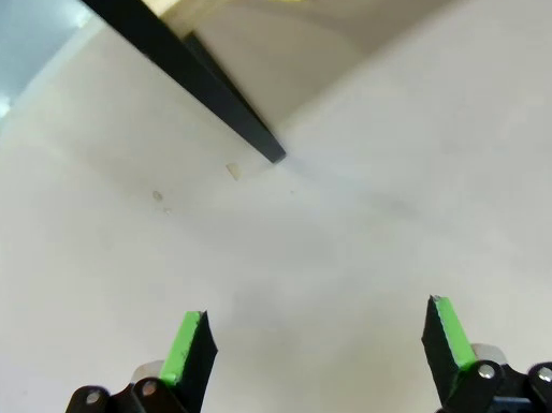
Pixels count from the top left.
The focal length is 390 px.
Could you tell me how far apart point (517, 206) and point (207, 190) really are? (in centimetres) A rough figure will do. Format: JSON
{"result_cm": 21}
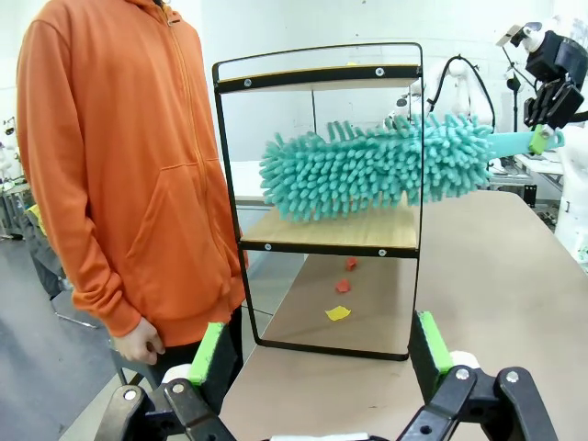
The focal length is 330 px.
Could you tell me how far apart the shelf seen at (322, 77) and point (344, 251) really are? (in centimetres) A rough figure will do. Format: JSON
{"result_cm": 18}
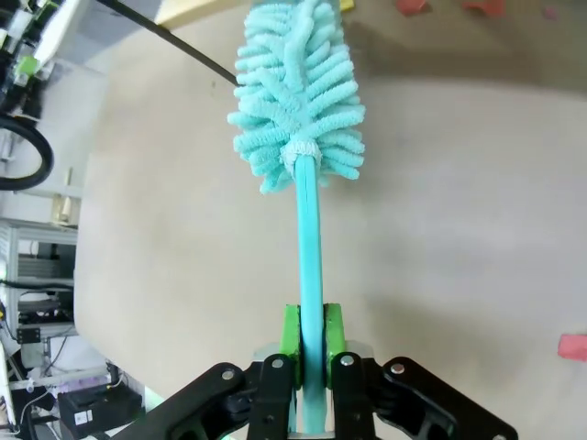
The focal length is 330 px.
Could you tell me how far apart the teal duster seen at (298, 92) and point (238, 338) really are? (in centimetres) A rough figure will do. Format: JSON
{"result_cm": 30}
